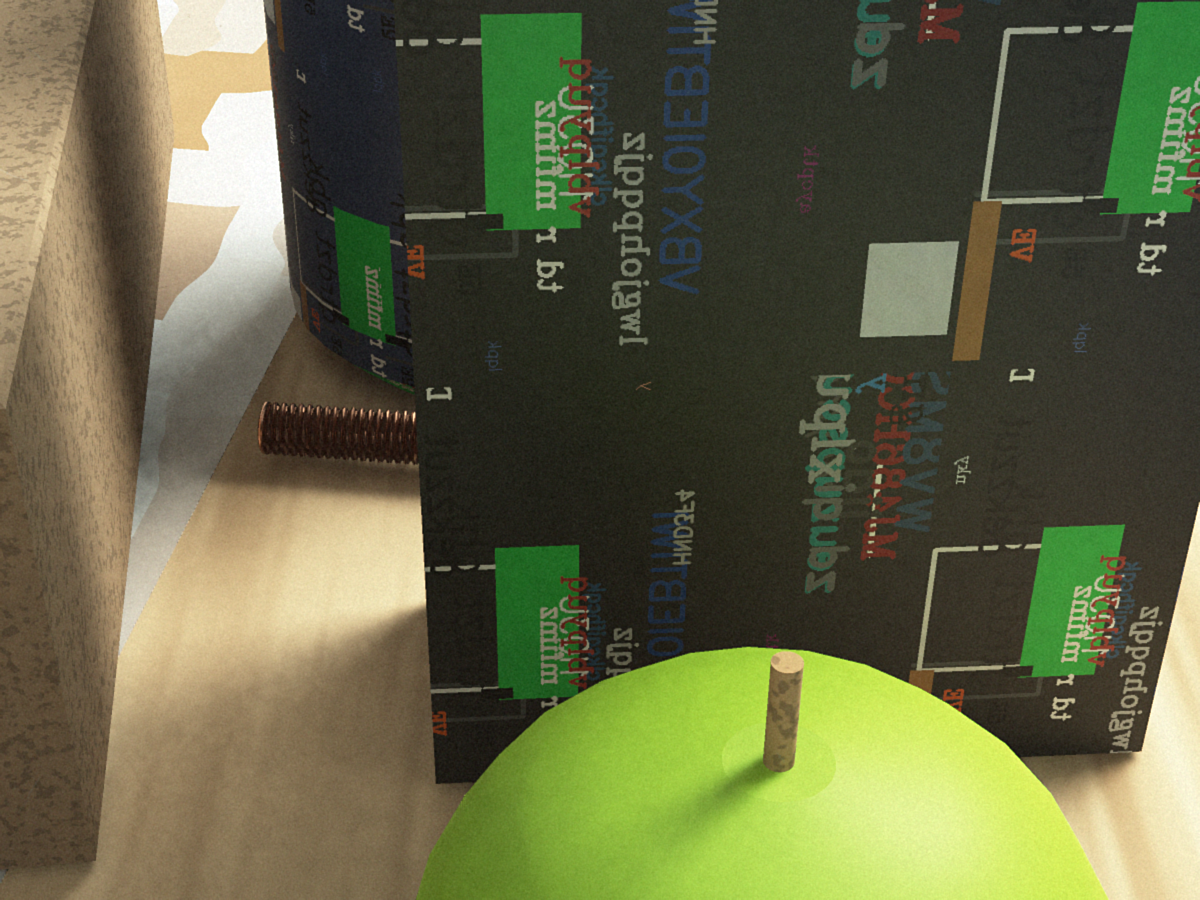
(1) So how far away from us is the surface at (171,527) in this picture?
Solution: Looks like 267mm.
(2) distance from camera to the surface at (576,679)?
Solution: Roughly 218mm.
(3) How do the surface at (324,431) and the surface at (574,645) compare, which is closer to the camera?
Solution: I'd say the surface at (574,645).
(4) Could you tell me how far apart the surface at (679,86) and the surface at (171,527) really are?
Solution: That's roughly 121mm.
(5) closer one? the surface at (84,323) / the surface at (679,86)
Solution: That's the surface at (679,86).
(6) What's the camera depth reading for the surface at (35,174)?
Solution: It's roughly 219mm from the lens.
